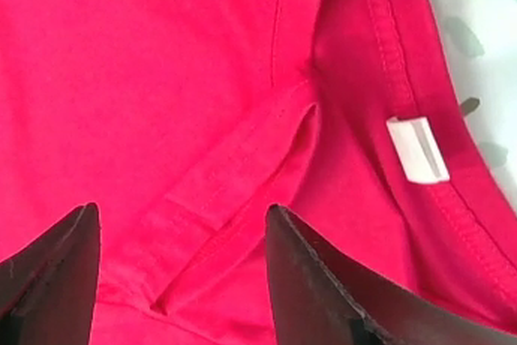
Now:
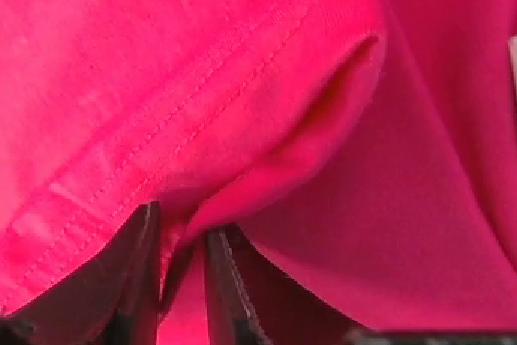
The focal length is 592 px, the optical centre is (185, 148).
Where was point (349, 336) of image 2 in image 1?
on the gripper
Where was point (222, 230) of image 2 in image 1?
on the gripper
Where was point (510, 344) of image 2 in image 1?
on the gripper
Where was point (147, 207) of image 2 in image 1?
on the gripper
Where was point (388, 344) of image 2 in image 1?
on the gripper
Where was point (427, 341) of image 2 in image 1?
on the gripper
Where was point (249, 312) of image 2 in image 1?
on the gripper
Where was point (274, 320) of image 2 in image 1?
on the gripper
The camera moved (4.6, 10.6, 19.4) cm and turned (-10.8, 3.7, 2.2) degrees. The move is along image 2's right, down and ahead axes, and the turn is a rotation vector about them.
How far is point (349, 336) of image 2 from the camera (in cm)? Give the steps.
Match in image 1: it moves with the camera, so can't triangulate
Estimated depth ≈ 3.4 cm
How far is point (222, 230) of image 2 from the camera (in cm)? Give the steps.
Match in image 1: it moves with the camera, so can't triangulate
Estimated depth ≈ 12.5 cm
